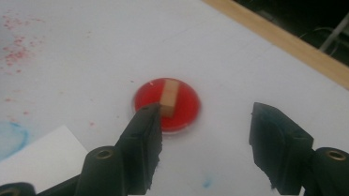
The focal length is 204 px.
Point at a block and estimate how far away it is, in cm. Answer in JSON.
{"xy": [170, 98], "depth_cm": 21.6}
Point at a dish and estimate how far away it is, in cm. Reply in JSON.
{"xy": [189, 106], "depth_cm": 23.9}
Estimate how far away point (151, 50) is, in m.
0.305
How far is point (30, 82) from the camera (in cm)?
24.3
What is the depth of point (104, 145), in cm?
21.2
